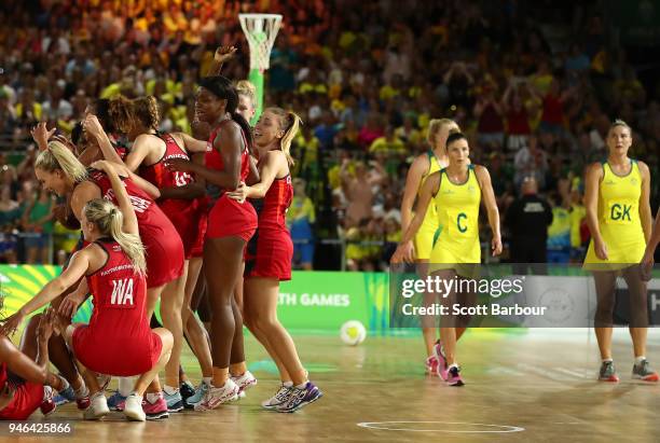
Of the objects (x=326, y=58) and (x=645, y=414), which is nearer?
(x=645, y=414)

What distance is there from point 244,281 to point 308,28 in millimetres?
29559

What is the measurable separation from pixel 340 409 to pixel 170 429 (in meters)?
2.41

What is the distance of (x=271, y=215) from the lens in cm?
1686

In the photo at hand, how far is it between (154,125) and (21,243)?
1684cm

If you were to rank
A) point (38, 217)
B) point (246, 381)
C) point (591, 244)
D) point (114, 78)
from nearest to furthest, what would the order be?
point (246, 381), point (591, 244), point (38, 217), point (114, 78)

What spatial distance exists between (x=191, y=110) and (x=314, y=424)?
77.4ft

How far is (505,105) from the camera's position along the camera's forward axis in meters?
41.1

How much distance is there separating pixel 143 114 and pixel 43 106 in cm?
2428

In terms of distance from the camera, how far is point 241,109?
17781 mm

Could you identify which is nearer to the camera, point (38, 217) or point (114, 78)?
point (38, 217)

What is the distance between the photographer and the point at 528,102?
136 feet

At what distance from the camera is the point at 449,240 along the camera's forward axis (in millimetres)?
21141

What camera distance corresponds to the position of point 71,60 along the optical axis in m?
43.5

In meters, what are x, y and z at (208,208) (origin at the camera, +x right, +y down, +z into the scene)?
(-0.80, -0.09, 16.20)

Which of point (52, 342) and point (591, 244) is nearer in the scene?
point (52, 342)

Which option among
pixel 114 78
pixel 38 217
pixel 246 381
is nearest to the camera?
pixel 246 381

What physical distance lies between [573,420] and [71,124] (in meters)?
23.9

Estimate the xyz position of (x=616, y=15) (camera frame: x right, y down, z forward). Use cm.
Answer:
(522, -375, 4453)

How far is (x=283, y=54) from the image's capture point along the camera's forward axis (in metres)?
44.2

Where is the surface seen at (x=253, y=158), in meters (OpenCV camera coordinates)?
(-0.52, -0.43, 16.66)

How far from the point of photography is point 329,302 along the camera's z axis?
32.7m

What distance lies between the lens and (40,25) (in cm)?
4687
